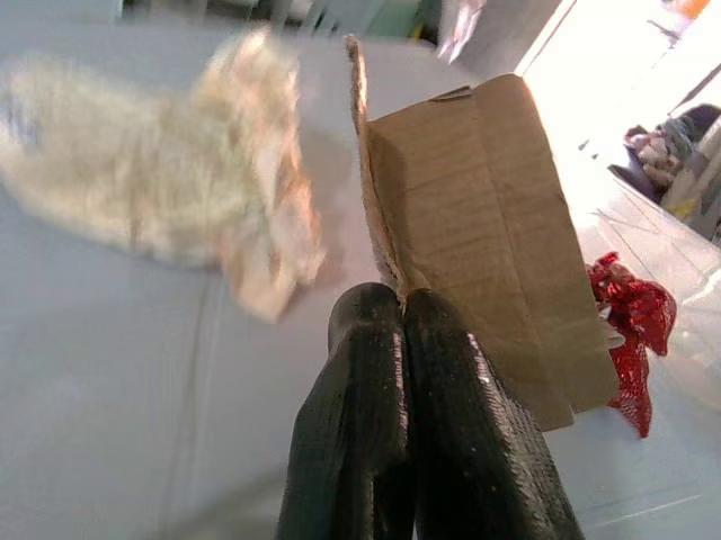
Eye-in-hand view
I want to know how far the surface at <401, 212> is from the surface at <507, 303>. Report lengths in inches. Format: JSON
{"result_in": 1.5}

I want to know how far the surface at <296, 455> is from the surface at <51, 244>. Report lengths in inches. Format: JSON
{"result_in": 4.9}

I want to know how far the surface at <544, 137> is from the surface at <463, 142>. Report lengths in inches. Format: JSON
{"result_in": 0.8}

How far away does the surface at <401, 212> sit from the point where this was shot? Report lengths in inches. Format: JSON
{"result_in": 5.1}

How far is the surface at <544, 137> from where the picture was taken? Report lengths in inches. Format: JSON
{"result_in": 4.8}

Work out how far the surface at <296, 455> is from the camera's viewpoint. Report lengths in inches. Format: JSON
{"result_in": 2.5}

